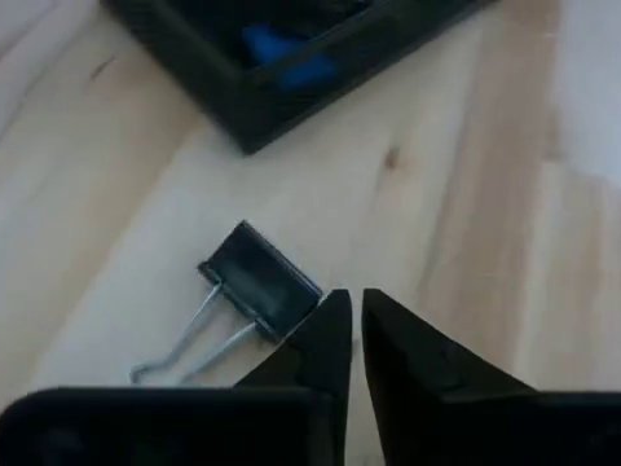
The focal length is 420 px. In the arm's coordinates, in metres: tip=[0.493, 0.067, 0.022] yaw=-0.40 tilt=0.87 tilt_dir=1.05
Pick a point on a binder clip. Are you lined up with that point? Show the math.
Binder clip: at (259, 281)
Spot straight below the gripper: (340, 338)
Offset right in the image ≈ -0.026 m
Offset up in the image ≈ 0.015 m
Image right, in the arm's axes = (cos(yaw), sin(yaw)) = (cos(-0.40), sin(-0.40)) = (0.921, -0.389)
Image up, in the arm's axes = (-sin(yaw), cos(yaw)) = (0.389, 0.921)
Move = offset right × image right + offset up × image up = -0.026 × (0.921, -0.389) + 0.015 × (0.389, 0.921) = (-0.018, 0.024) m
Goal = tip + move = (0.493, 0.067) + (-0.018, 0.024) = (0.475, 0.091) m
Distance to move = √((-0.018)² + 0.024²) = 0.030 m
Lined up (within 0.02 m)? 0.030 ≥ 0.02, so no
